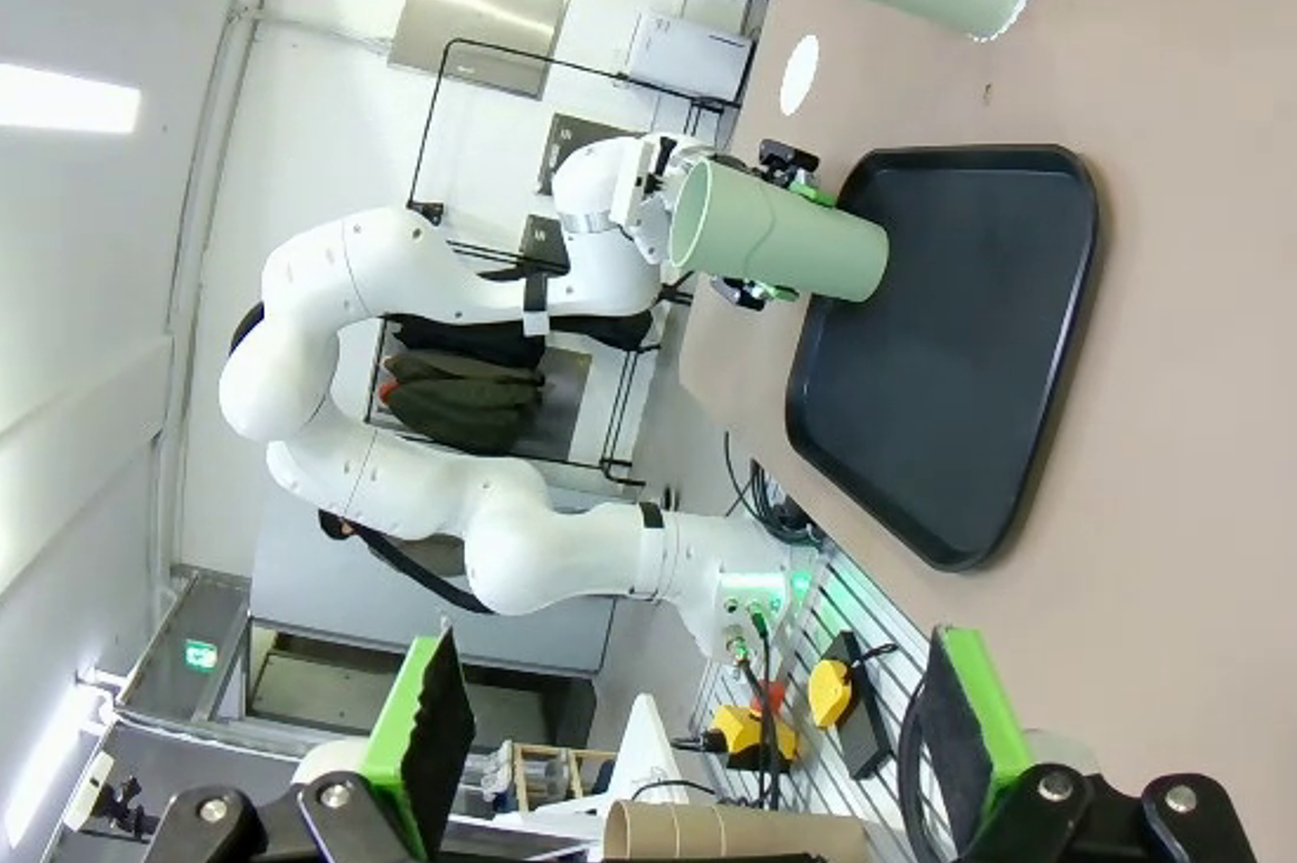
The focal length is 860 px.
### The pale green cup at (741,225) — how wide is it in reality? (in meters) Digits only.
0.071

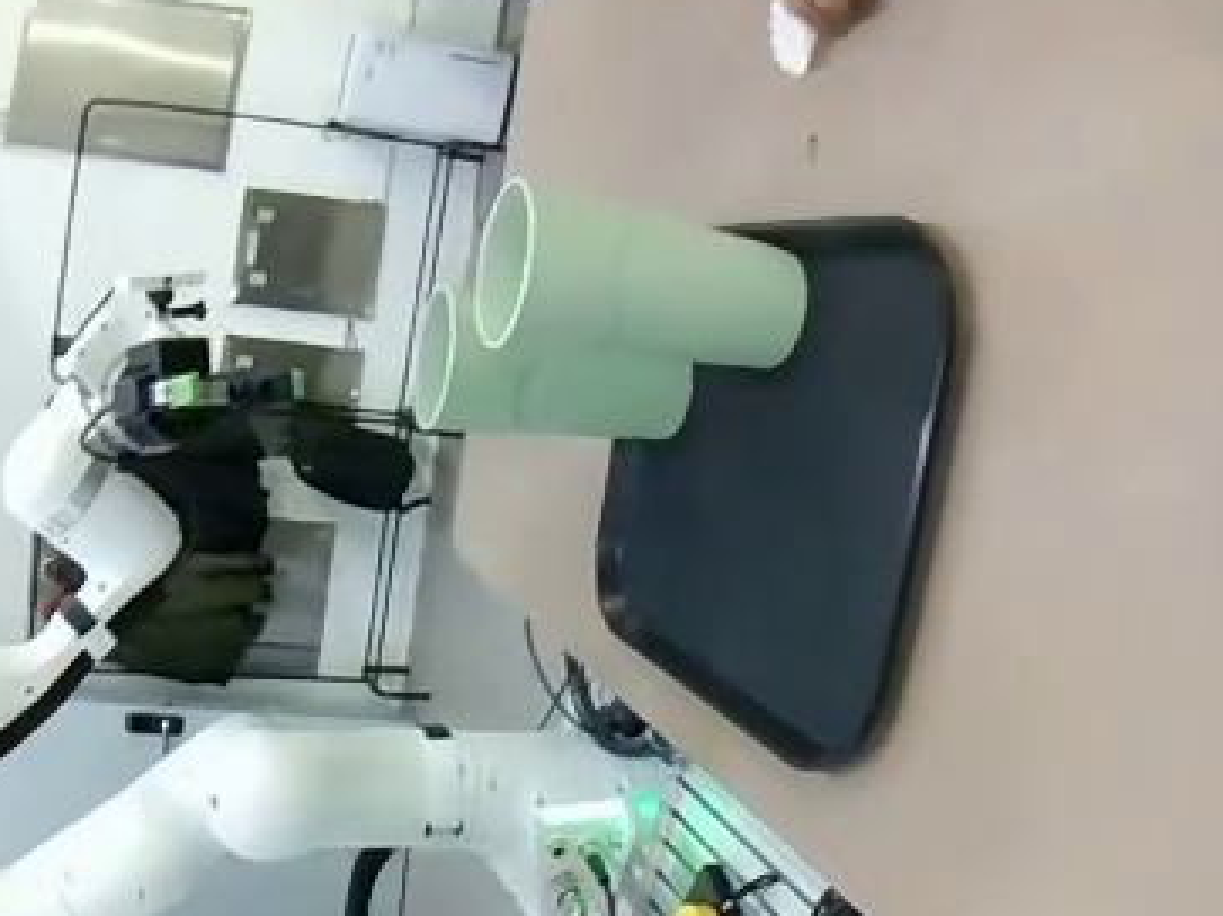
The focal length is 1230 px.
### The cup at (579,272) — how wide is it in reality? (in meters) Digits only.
0.068

